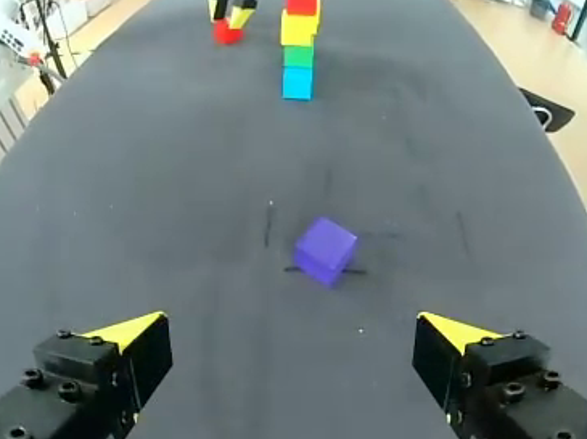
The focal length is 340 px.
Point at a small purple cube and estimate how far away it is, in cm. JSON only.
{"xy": [324, 250], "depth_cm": 21.2}
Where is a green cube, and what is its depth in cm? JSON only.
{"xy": [296, 57], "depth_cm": 32.9}
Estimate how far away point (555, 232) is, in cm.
26.0
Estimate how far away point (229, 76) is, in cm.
38.7
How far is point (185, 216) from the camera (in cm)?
26.0
